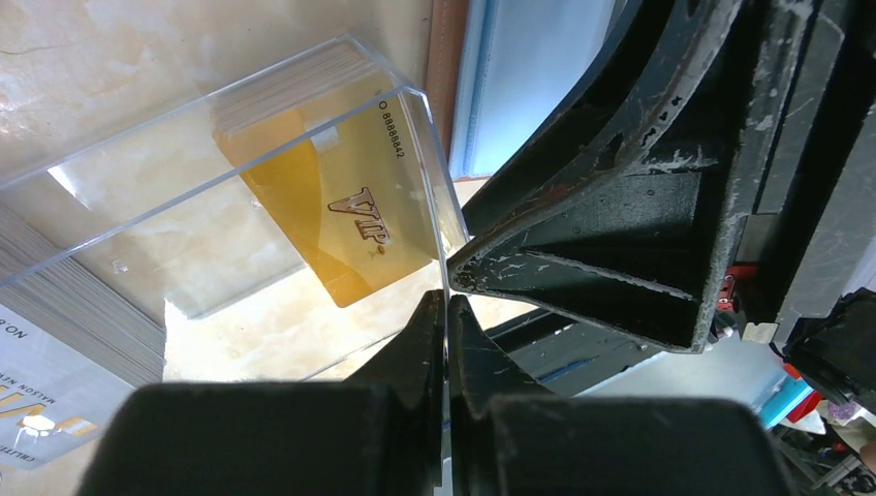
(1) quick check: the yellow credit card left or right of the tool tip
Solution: left
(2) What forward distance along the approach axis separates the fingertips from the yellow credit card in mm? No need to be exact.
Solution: 30 mm
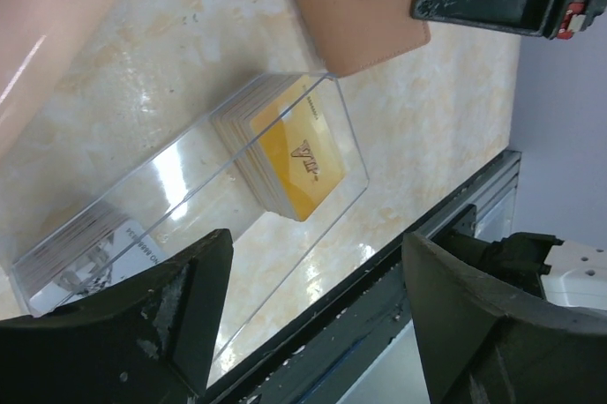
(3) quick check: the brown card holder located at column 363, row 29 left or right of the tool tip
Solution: right
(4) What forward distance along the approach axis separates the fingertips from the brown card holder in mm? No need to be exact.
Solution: 177 mm
